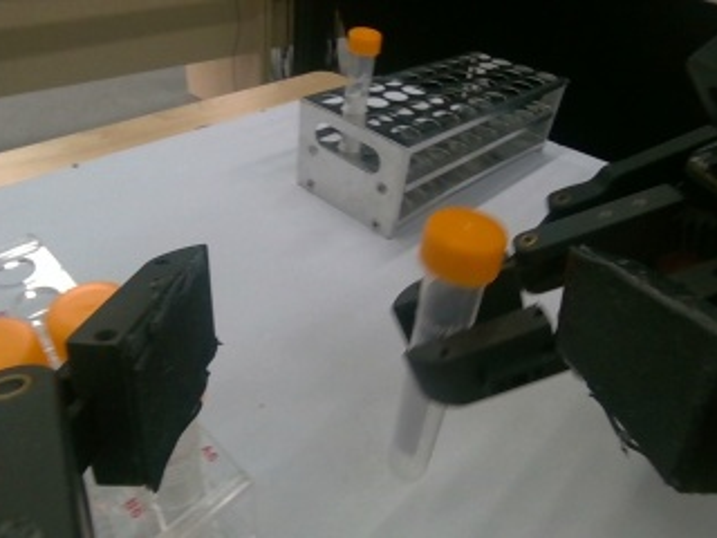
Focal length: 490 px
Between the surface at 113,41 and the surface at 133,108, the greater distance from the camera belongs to the surface at 133,108.
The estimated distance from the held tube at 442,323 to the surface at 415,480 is eleven centimetres.
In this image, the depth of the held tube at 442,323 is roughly fourteen centimetres.
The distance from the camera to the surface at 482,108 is thirty-eight centimetres.
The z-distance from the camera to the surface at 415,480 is twenty-two centimetres.
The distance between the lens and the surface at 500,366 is fourteen centimetres.
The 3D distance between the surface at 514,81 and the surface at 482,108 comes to nine centimetres.
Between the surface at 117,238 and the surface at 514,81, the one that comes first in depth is the surface at 117,238.
